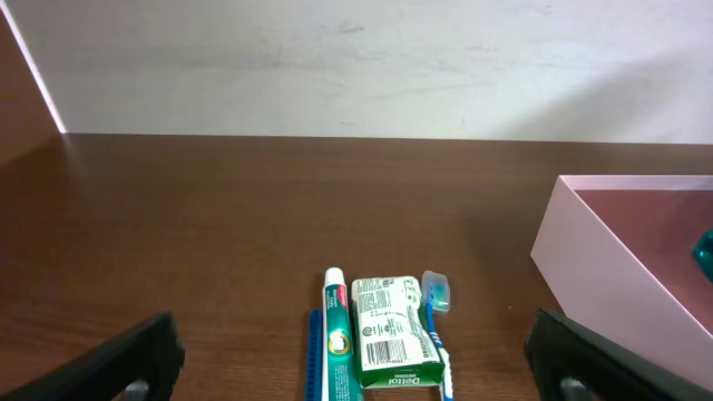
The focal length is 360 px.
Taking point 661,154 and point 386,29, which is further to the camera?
point 661,154

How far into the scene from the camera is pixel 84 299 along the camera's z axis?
318 mm

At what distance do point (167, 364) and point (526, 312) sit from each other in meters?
0.30

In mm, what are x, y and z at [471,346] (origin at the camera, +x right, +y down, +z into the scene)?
(89, 113, 280)

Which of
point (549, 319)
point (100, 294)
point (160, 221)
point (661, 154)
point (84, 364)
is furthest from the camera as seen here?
point (661, 154)

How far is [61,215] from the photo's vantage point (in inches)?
16.80

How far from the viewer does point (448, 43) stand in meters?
0.54

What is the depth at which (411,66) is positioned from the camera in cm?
55.7

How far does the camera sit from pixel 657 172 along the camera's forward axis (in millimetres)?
527

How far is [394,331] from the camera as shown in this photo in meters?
0.25

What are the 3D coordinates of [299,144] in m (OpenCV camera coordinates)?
(-0.096, -0.095, 0.602)

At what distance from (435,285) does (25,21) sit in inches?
27.68

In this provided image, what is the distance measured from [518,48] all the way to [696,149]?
355mm

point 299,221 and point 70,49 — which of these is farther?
point 70,49

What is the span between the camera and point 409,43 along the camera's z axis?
0.54m

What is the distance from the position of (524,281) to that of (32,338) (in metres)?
0.42

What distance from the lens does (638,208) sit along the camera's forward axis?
1.065 ft
